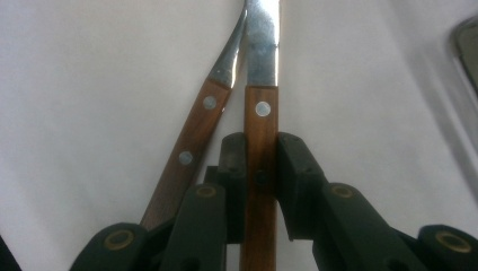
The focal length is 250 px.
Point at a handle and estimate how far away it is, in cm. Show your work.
Location: (185, 160)
Edges: (172, 151), (199, 163)
Span in the image = sqrt((199 - 172)^2 + (163 - 151)^2) = 30 px
Physical span: about 1.3 cm
Depth = focal length * physical span / span in the image = 250 * 1.3 / 30 = 10.8 cm
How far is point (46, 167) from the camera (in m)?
0.12
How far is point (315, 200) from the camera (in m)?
0.07
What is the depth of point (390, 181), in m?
0.13
